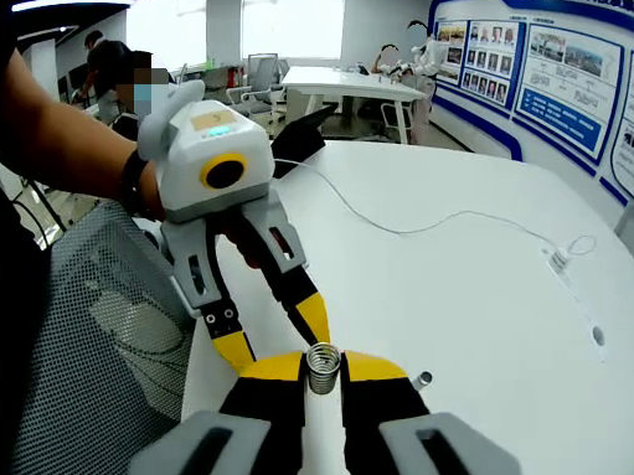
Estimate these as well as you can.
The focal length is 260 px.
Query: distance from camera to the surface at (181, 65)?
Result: 334.4 cm.
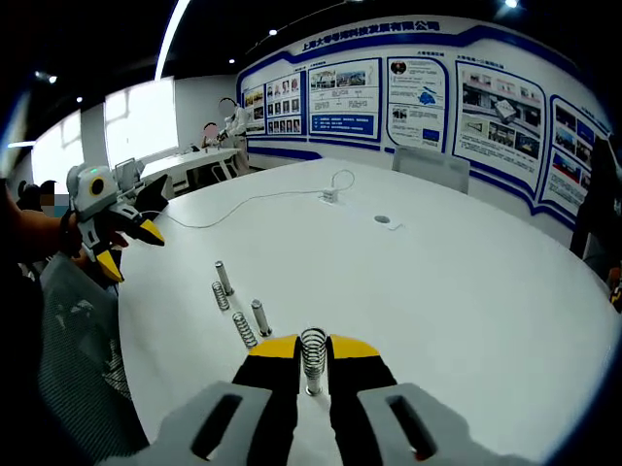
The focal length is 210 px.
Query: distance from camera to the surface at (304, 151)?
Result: 301.8 cm.
